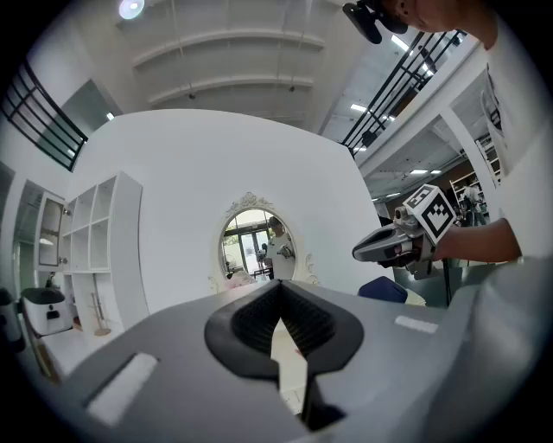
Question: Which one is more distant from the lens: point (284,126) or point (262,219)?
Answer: point (284,126)

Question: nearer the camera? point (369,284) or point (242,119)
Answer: point (369,284)

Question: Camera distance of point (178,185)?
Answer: about 75.8cm

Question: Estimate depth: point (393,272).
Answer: about 85.6cm

